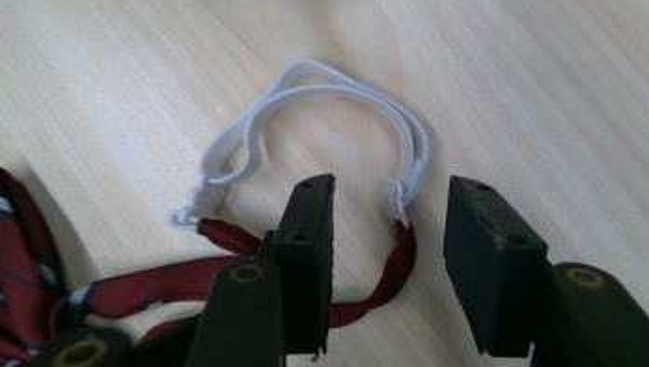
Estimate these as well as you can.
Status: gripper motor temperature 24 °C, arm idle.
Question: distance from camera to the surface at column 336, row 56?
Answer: 134 mm

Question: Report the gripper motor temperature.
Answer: The gripper motor temperature is 24 °C.

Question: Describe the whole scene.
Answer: A piece of striped fabric neckwear with a stretchy loop lies on a light wood-grain surface. Two black gripper jaws reach in from the bottom of the view, open on either side of part of it.

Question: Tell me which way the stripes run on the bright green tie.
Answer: The tie isn't green; it is dark red with dark and pale stripes.

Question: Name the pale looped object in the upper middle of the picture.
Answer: It is a white elastic band, folded into a loop.

